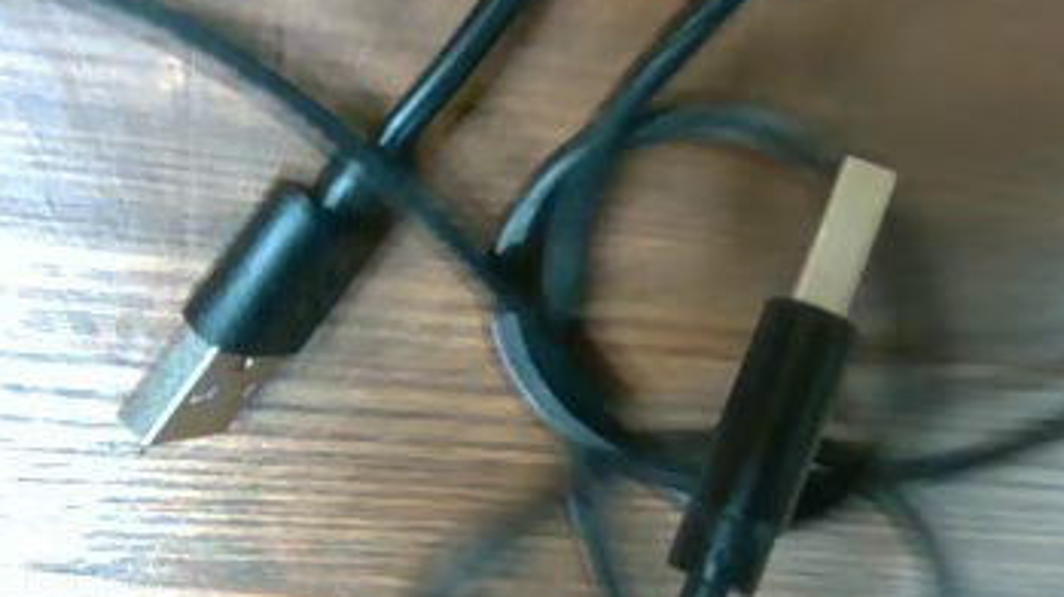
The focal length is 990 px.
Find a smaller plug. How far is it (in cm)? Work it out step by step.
Location: (736, 516)
Edge pixels: (715, 576), (869, 165)
Span in the image = sqrt((869 - 715)^2 + (576 - 165)^2) = 439 px
True span ≈ 4.3 cm
Depth = focal length * true span / span in the image = 990 * 4.3 / 439 = 9.7 cm
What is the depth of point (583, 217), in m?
0.102
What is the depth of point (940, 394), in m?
0.118
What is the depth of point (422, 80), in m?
0.093
